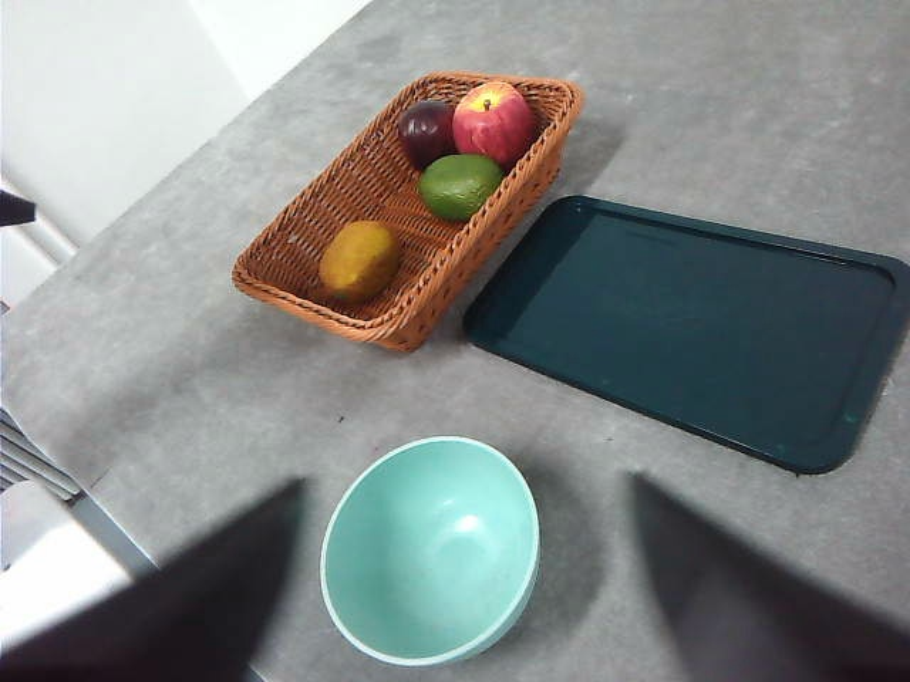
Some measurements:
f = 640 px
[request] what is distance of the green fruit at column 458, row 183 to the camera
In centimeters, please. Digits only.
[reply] 51.0
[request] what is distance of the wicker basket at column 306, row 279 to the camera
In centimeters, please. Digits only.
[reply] 56.8
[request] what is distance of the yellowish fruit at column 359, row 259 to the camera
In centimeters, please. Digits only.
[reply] 49.6
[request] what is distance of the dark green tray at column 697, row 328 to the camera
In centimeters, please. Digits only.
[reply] 42.3
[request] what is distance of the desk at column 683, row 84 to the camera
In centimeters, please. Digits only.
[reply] 59.1
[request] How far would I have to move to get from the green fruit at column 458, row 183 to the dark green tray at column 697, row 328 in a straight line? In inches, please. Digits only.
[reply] 8.5
